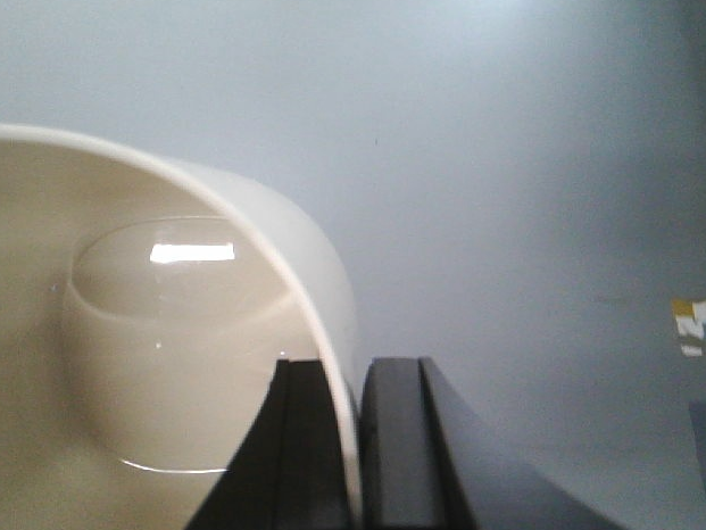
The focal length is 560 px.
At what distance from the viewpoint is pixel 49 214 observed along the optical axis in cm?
14.8

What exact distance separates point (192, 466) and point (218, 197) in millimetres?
98

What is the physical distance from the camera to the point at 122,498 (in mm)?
165

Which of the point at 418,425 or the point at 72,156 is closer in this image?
the point at 418,425

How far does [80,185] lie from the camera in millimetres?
145

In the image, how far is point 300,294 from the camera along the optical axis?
0.105 metres

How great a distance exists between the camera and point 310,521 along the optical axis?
71mm

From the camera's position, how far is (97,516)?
15.7 centimetres

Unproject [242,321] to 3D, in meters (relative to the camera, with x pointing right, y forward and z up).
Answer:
(-0.034, 0.175, -0.017)

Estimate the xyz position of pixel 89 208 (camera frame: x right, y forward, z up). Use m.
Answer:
(-0.071, 0.152, 0.015)

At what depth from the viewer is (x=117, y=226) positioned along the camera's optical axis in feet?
0.529

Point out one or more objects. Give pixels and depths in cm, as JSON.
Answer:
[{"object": "bin", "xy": [160, 334], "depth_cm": 17.7}]

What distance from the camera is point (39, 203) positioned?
14.3cm

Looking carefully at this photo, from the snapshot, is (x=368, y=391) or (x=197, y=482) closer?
(x=368, y=391)

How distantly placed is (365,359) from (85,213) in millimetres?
977

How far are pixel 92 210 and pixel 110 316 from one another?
0.119 ft

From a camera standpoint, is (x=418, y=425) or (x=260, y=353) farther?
(x=260, y=353)
